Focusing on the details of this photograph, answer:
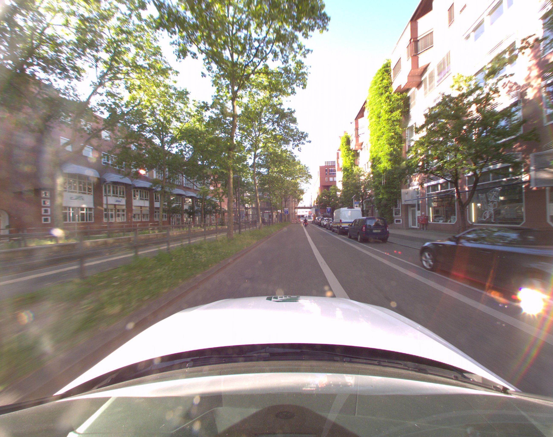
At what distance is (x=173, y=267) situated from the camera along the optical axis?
5.58 m

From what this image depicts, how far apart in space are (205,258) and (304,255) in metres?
3.83

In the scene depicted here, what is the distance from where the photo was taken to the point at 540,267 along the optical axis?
10.8 ft

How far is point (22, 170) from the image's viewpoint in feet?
72.1

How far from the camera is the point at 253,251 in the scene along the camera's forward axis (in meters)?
9.38

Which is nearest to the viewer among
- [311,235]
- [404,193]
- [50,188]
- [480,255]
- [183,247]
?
[480,255]

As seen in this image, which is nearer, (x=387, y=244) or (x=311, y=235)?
(x=387, y=244)

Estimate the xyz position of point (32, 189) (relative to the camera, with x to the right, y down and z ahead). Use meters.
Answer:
(-26.97, -2.95, 22.47)

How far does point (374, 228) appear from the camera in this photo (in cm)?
1237

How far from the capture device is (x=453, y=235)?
5109 mm

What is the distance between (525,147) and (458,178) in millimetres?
3174

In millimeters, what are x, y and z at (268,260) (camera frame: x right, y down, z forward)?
(-429, 1541, 7500)

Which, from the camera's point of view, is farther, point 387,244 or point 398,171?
point 398,171

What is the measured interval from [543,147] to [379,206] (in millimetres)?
16799

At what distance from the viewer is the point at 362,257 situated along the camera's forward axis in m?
7.82

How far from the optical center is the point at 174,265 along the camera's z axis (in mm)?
5797

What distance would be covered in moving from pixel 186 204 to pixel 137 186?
729 inches

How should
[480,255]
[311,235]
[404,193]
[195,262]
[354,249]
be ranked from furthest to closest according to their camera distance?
[404,193], [311,235], [354,249], [195,262], [480,255]

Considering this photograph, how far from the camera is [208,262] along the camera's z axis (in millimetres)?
6417

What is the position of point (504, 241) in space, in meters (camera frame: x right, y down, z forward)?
(4.55, 0.49, 4.20)

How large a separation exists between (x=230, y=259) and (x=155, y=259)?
226cm

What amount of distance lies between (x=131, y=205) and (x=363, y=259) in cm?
4174
